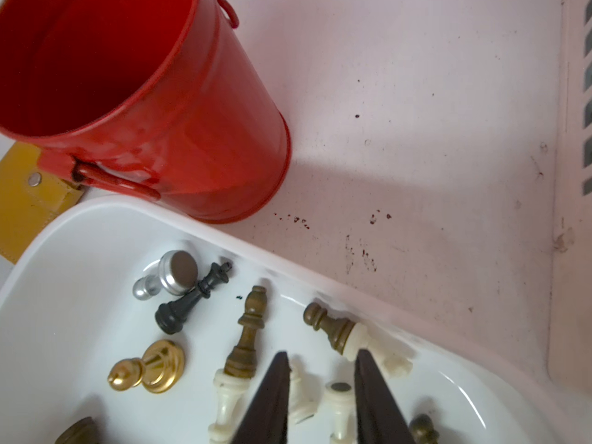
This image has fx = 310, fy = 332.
Forward distance along the gripper's pointing direction, fingertips to the storage box @ [110, 202]?
About 7.2 centimeters
How far forward of the tool tip is the red cup @ [164, 114], along the tool axis?
About 5.3 centimeters
What lateral and vertical jog brings the TCP onto the line toward the storage box @ [110, 202]?
Left by 10.7 centimeters, then up by 1.3 centimeters
